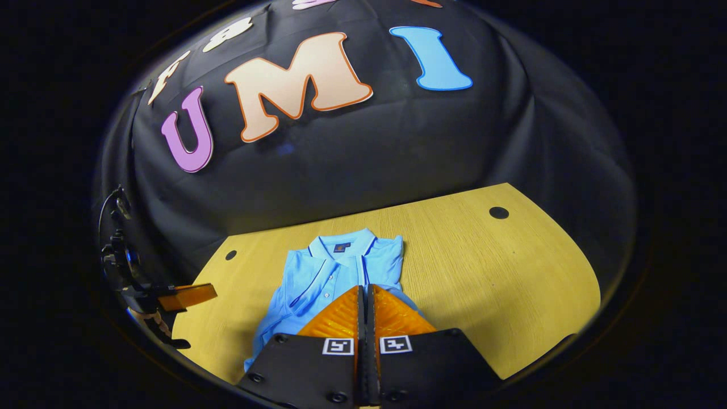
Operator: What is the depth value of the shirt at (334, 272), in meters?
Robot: ~0.351 m
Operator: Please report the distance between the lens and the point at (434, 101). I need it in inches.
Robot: ~13.8 in
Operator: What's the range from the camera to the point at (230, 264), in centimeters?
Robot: ~44.1 cm
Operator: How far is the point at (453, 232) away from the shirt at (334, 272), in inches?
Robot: ~11.0 in
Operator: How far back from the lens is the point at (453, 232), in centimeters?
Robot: ~37.4 cm
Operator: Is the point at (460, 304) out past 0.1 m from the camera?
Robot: Yes
